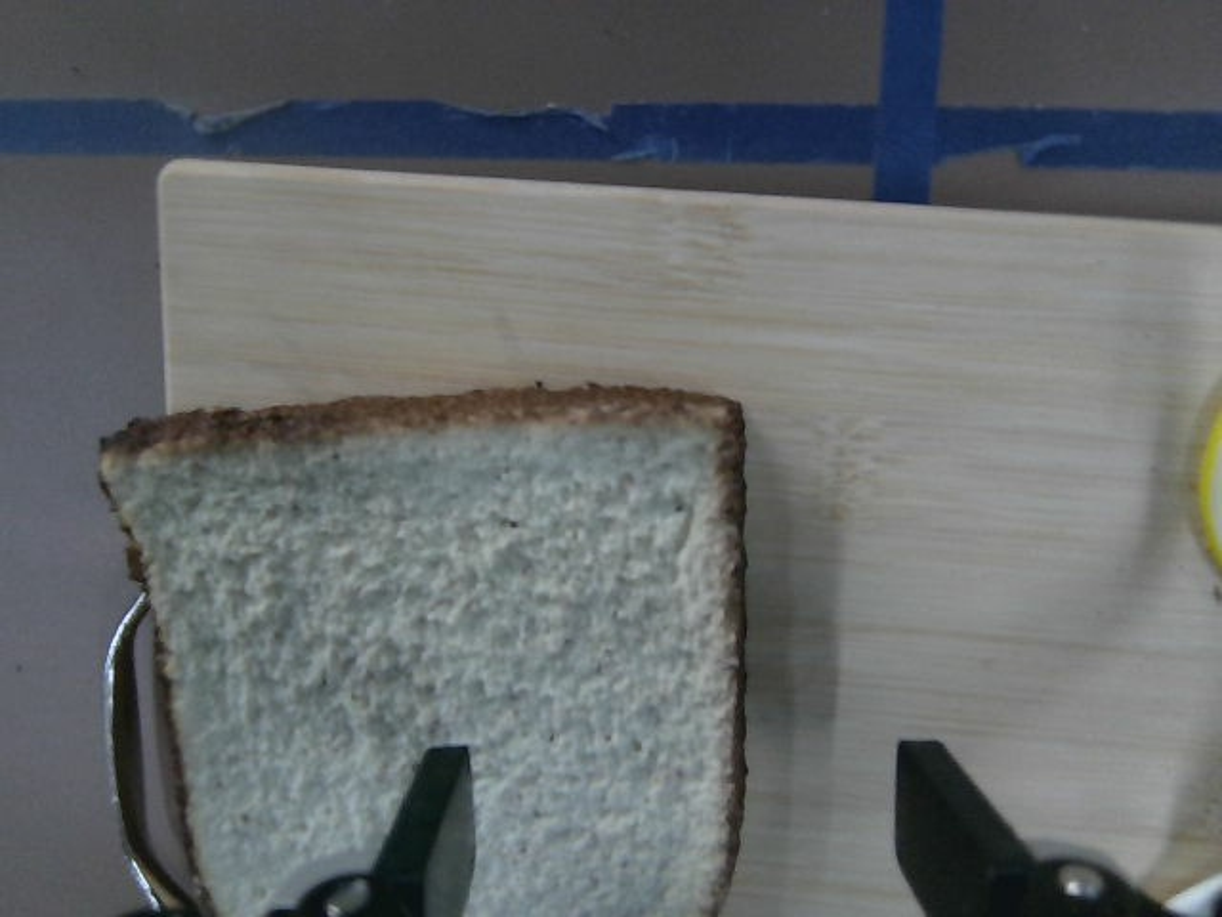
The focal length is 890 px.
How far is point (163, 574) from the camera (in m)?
0.149
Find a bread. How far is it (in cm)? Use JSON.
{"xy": [499, 574], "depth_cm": 14.8}
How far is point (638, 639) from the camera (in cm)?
14.8
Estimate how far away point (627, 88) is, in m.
0.151
